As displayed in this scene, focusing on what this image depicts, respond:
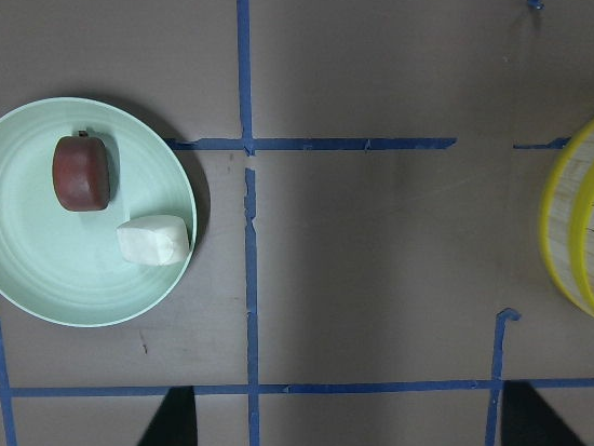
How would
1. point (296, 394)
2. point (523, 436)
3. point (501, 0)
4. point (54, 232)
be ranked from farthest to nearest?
point (296, 394), point (54, 232), point (501, 0), point (523, 436)

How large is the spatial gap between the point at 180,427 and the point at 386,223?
349 millimetres

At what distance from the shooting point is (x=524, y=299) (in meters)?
0.473

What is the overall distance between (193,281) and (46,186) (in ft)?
0.500

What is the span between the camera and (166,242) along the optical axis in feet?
1.344

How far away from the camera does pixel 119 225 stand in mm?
452

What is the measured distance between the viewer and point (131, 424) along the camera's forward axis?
49.8 centimetres

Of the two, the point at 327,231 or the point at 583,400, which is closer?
the point at 327,231

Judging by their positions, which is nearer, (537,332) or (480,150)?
(480,150)

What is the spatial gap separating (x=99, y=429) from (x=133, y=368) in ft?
0.244

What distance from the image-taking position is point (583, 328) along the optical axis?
0.480 meters

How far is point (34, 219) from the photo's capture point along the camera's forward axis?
1.469 feet

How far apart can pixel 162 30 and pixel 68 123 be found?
0.366 ft

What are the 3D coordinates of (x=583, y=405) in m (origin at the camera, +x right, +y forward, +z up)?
(0.288, 0.498, -0.184)

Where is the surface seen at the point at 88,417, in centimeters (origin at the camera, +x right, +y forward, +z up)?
(-20.5, 49.6, -19.1)

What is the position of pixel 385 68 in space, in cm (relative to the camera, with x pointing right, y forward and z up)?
(7.6, 42.8, 13.3)

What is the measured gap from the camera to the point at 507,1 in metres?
0.416

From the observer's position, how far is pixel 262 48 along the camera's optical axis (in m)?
0.424

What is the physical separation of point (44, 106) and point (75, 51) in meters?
0.055

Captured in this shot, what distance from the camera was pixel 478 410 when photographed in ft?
1.633

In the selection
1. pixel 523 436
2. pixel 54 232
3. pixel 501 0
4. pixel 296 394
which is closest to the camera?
pixel 523 436

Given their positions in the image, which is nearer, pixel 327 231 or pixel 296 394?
pixel 327 231

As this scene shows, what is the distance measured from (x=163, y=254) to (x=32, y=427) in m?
0.247
